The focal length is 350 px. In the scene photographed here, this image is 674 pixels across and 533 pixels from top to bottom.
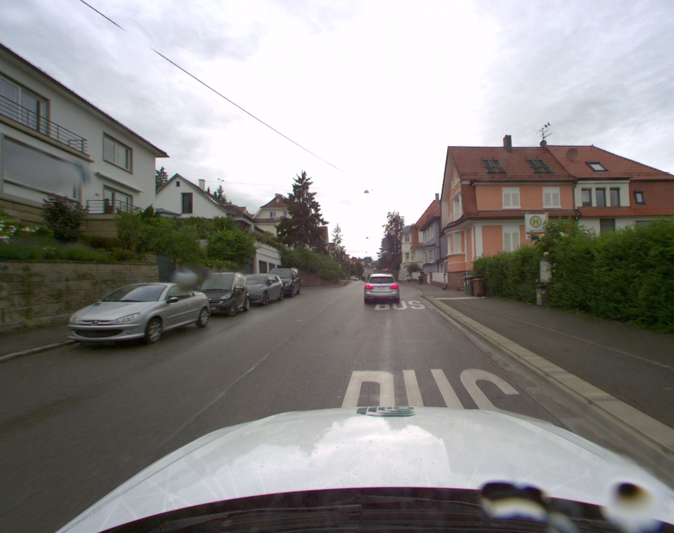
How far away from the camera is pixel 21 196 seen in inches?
654

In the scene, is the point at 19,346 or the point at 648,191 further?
the point at 648,191

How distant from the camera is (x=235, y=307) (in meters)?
13.9

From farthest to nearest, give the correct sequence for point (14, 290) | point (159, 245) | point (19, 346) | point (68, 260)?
point (159, 245)
point (68, 260)
point (14, 290)
point (19, 346)

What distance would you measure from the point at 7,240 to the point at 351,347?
396 inches

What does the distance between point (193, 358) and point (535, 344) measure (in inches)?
245

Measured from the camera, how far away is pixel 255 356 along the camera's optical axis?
6737 mm

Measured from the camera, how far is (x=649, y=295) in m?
6.66

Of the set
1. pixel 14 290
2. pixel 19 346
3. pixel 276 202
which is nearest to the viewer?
pixel 19 346

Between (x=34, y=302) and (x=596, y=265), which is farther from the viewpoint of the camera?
(x=34, y=302)

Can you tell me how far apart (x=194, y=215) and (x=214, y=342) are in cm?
3204

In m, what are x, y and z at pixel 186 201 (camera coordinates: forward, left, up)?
(37.78, 14.81, 6.36)

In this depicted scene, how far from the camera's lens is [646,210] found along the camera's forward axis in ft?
82.3

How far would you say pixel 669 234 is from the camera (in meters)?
5.87

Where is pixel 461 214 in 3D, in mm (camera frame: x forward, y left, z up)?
(30198, -11214, 4525)

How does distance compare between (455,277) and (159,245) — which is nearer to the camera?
(159,245)

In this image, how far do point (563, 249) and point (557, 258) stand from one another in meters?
0.38

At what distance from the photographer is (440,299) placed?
16.0 metres

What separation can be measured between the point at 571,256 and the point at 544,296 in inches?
87.3

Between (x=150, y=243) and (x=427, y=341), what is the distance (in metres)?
16.2

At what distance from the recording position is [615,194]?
26.6m

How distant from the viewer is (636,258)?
23.1ft

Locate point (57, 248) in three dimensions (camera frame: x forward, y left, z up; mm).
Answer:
(12555, 8808, 561)
